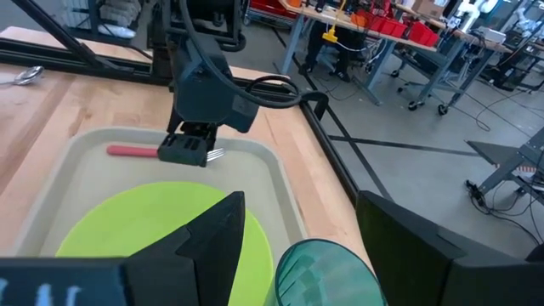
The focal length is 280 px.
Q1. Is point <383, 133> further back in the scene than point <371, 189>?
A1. Yes.

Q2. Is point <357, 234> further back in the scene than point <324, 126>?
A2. No.

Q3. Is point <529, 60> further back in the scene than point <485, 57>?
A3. Yes.

